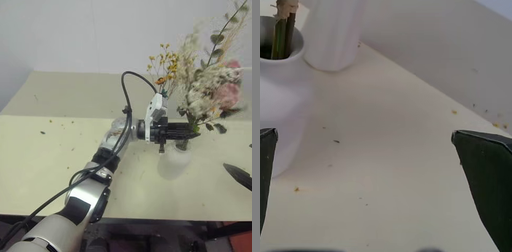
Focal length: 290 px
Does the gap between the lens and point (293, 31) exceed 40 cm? no
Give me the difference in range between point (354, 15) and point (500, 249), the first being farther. From the viewpoint, point (354, 15) is farther than point (500, 249) by approximately 26.8 cm.
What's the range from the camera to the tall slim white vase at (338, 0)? The tall slim white vase at (338, 0) appears at a camera distance of 33.0 cm.
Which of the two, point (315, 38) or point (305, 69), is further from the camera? Of point (315, 38) and point (305, 69), the more remote from the camera is point (315, 38).
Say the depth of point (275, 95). In camera coordinates, point (275, 95) has a depth of 19.5 cm.
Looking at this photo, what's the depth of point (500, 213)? Point (500, 213) sits 8.3 cm from the camera.
